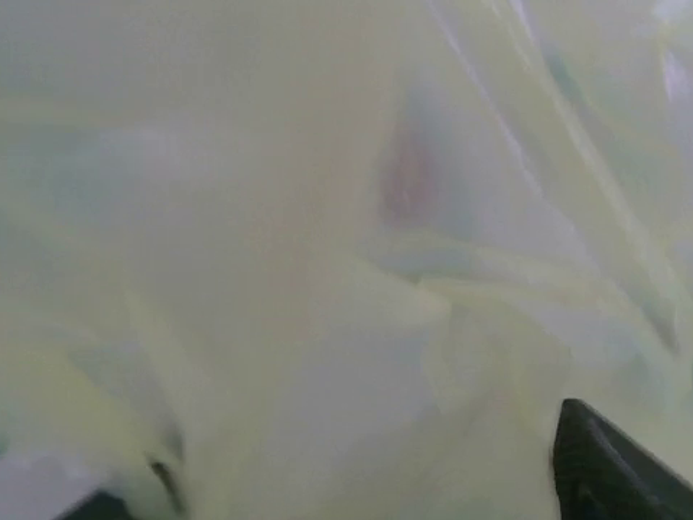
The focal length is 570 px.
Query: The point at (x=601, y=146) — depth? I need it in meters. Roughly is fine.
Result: 0.23
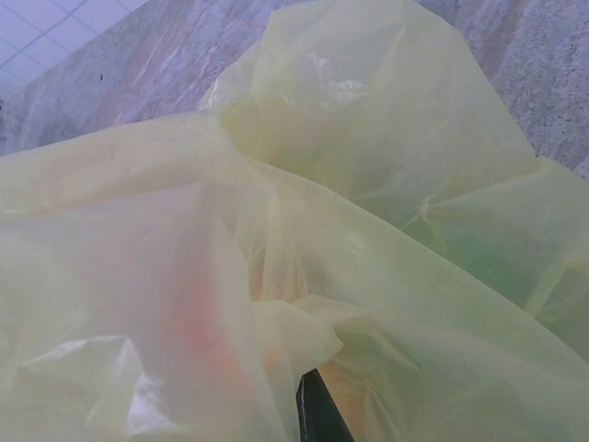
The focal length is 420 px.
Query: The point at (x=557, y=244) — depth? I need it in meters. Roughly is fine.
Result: 0.17
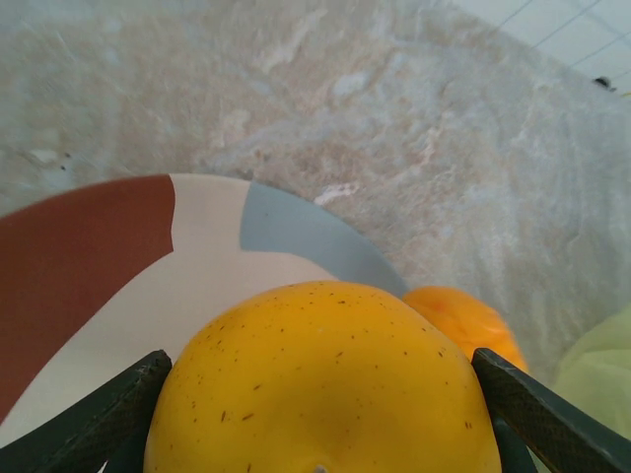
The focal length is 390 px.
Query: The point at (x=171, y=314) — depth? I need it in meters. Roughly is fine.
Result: 0.15
